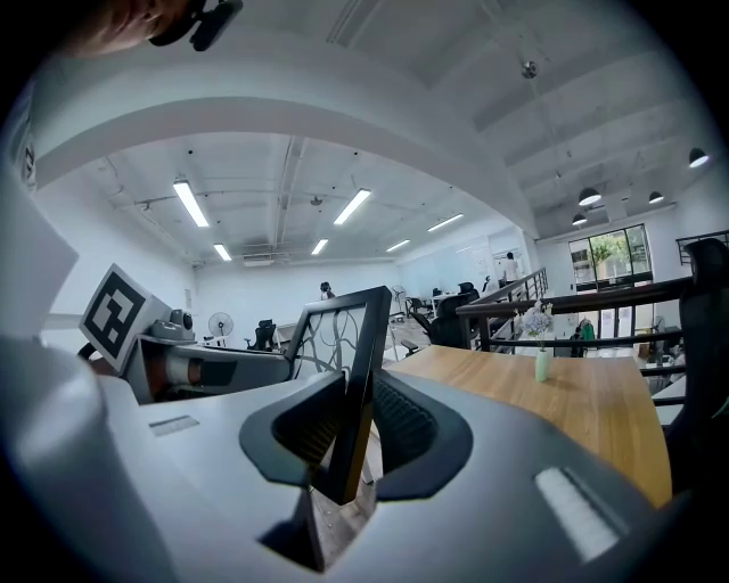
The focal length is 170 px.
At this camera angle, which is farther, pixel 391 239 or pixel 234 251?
pixel 391 239

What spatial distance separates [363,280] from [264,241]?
12.398ft

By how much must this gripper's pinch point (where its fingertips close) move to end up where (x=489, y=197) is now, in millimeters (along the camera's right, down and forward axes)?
(1693, -1283, 1748)

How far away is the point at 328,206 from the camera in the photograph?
405.7cm

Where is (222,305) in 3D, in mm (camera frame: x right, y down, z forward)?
(-4490, 539, 4558)

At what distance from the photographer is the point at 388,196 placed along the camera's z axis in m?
4.095

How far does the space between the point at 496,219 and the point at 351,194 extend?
14.543 feet

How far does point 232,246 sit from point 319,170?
3.705m

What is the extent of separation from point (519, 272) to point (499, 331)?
4246 mm

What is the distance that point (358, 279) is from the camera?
21.719ft

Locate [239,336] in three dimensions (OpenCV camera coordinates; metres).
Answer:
(-3.995, 1.537, 4.732)

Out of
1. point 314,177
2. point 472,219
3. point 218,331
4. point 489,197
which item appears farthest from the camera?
point 472,219

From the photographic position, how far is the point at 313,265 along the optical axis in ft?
19.709

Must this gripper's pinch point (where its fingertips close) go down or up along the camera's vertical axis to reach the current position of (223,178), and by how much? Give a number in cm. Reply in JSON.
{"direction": "up", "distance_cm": 183.2}

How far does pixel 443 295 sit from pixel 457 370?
552.2cm

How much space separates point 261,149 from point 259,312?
185.43 inches

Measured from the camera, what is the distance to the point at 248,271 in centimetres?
505.9

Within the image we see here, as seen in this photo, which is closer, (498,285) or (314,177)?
(314,177)

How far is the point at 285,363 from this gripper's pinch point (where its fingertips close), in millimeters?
76

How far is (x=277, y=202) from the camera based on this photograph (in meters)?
3.137

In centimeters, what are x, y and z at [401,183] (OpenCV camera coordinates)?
(88.2, -246.9, 362.9)

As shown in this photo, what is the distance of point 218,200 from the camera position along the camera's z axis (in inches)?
97.79

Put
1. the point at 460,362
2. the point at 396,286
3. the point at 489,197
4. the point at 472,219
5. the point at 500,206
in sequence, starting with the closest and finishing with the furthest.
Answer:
the point at 460,362, the point at 489,197, the point at 500,206, the point at 472,219, the point at 396,286

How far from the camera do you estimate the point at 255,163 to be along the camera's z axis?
6.661ft

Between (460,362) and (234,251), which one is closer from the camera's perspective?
(460,362)

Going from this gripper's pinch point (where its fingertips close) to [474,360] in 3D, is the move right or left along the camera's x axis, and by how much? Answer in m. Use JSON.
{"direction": "right", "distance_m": 0.611}

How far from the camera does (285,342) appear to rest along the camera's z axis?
18.098ft
